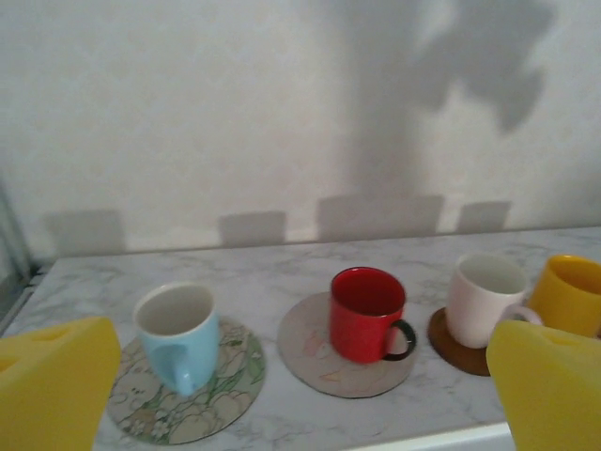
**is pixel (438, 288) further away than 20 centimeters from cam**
Yep

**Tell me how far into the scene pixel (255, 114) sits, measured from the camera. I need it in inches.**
It's 21.8 inches away.

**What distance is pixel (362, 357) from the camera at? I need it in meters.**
Depth: 0.435 meters.

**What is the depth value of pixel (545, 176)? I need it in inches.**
Around 27.2 inches.

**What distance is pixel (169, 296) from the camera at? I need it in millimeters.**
408 millimeters, roughly.

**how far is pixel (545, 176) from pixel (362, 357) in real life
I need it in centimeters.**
About 53.1 centimeters, straight-line.

